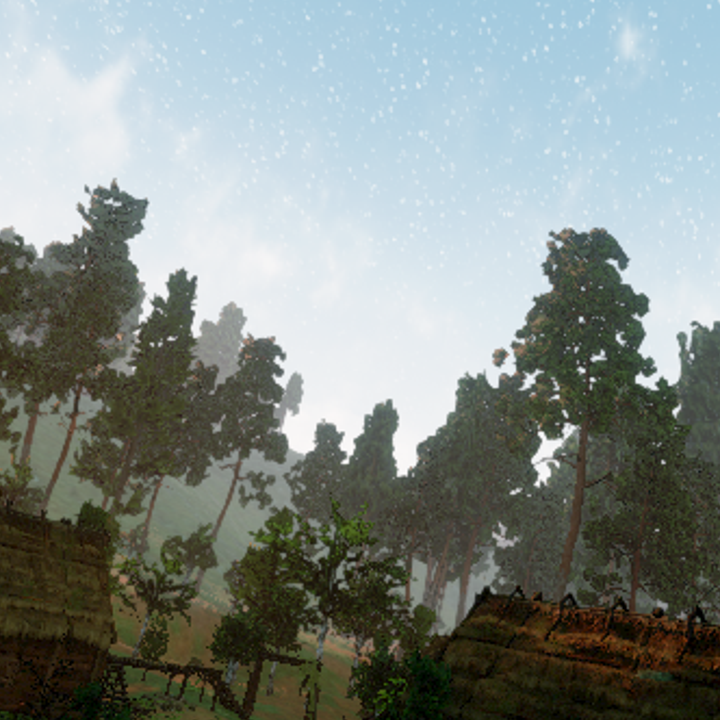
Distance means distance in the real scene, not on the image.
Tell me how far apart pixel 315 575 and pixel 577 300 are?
46115 mm

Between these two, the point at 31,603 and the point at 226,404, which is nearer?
the point at 31,603

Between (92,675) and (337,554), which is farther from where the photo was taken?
(337,554)

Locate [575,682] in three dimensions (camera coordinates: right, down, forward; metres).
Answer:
(5.94, 8.99, 19.73)

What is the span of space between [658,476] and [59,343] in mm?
62905

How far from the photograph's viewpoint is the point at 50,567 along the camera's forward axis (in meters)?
31.1

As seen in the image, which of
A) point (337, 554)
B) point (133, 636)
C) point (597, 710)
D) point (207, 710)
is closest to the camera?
point (597, 710)

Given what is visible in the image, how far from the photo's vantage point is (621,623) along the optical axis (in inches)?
846

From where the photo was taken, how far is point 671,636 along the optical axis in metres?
20.3

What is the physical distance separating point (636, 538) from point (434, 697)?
5748 centimetres

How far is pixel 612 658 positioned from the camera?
66.7ft

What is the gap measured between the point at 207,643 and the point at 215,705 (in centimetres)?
2447

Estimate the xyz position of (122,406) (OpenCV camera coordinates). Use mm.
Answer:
(-23864, 4673, 67960)

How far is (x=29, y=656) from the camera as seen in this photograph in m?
28.3

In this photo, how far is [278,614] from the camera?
49768 millimetres

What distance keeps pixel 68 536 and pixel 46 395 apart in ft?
125

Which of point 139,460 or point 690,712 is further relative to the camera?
point 139,460

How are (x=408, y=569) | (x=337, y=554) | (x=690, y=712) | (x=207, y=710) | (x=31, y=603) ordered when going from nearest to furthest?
(x=690, y=712), (x=31, y=603), (x=207, y=710), (x=337, y=554), (x=408, y=569)

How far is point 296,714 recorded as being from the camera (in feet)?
145

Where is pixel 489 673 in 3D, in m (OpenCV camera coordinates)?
(3.89, 9.65, 21.62)

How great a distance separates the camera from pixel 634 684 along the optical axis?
1907cm

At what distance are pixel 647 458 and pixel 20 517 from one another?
2418 inches

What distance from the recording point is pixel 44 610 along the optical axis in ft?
95.2
